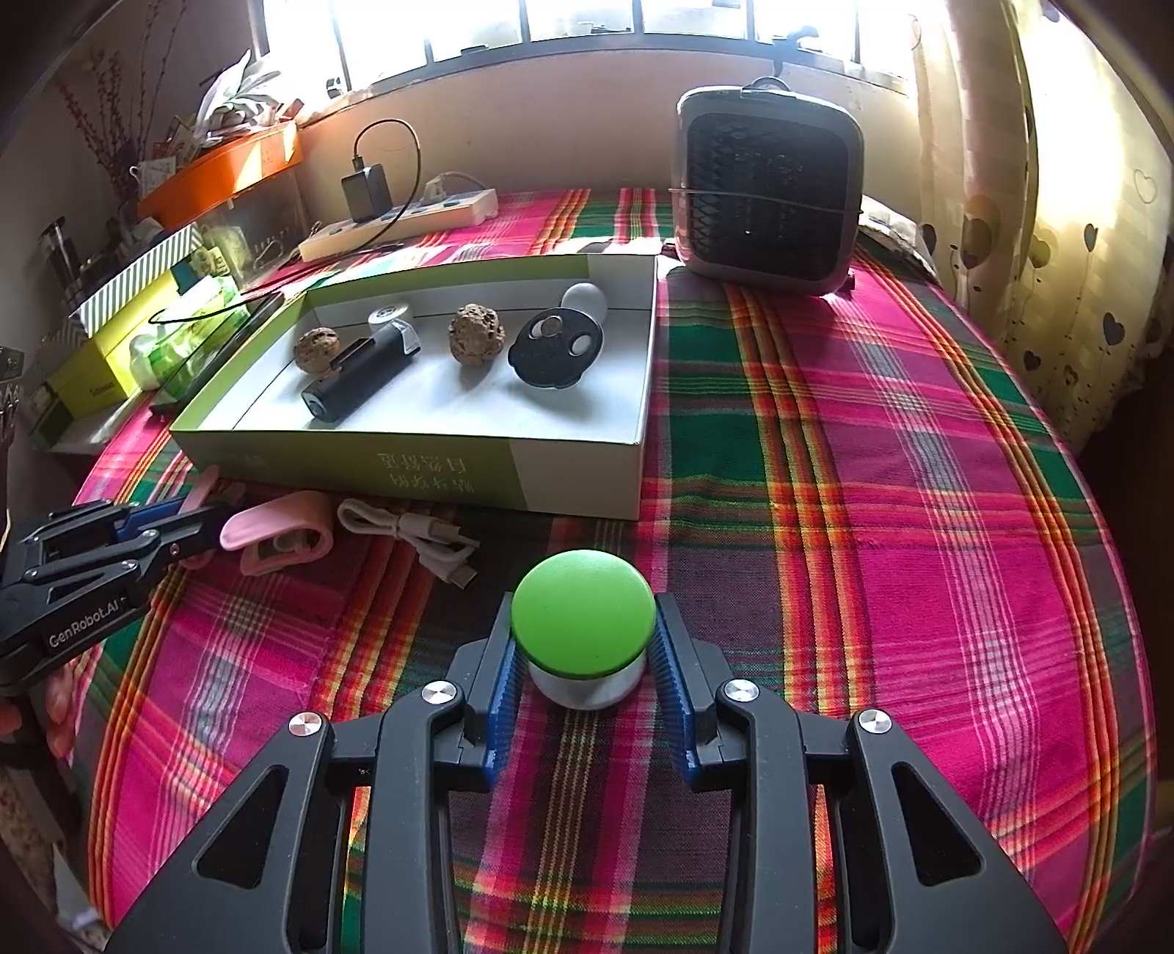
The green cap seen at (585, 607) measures 3 centimetres across.
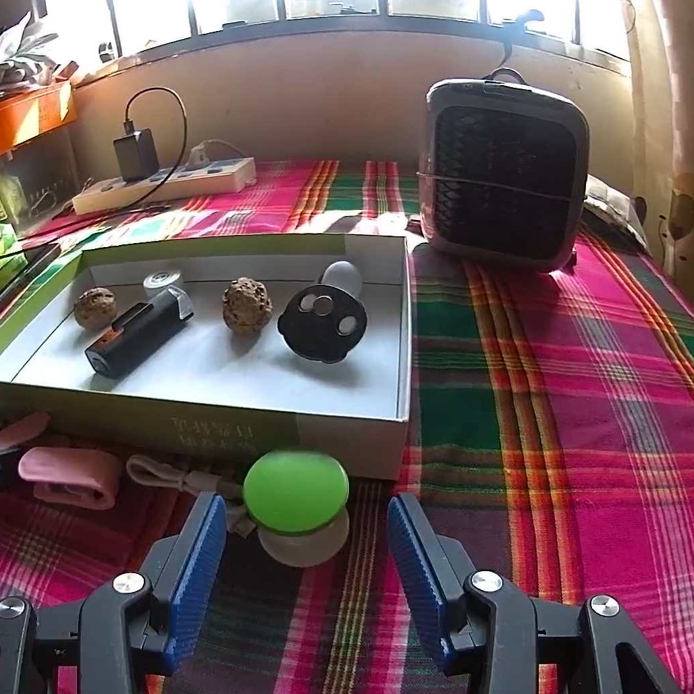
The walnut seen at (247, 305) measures 3 centimetres across.
